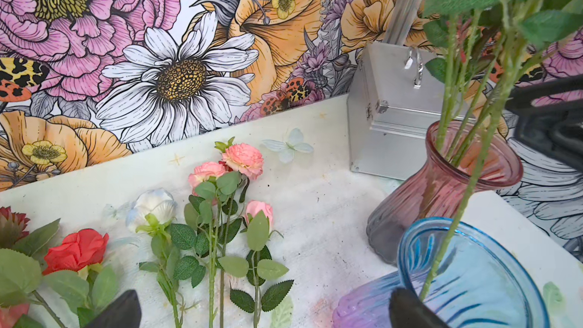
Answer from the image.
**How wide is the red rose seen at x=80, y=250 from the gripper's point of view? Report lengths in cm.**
Around 5.2cm.

